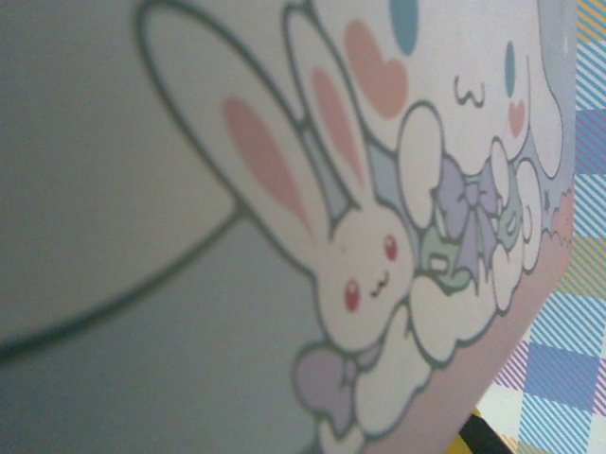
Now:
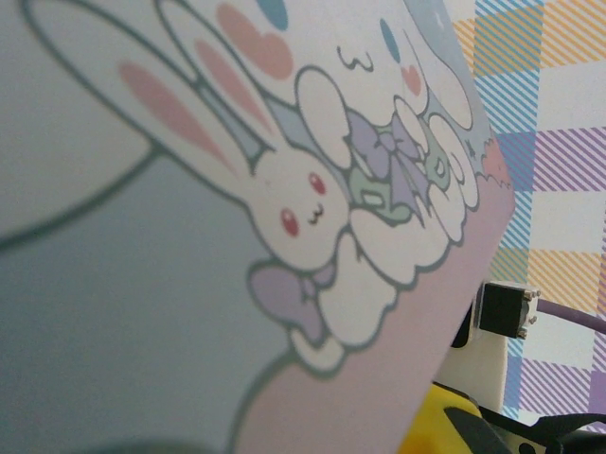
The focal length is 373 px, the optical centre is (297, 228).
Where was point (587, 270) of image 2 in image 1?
out of view
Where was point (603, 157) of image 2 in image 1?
out of view
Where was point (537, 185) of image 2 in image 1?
out of view
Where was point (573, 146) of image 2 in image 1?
out of view
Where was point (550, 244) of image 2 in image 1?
out of view
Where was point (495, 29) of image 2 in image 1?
out of view
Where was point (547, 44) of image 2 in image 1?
out of view
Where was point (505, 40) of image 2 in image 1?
out of view
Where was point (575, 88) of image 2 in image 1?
out of view
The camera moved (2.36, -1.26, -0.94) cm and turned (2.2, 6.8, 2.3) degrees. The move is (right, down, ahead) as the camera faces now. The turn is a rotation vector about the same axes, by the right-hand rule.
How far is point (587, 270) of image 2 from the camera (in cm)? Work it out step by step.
Same point in image 1: out of view, so can't triangulate
Estimated depth ≈ 53.1 cm
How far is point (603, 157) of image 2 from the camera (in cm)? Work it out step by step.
Same point in image 1: out of view, so can't triangulate
Estimated depth ≈ 50.7 cm
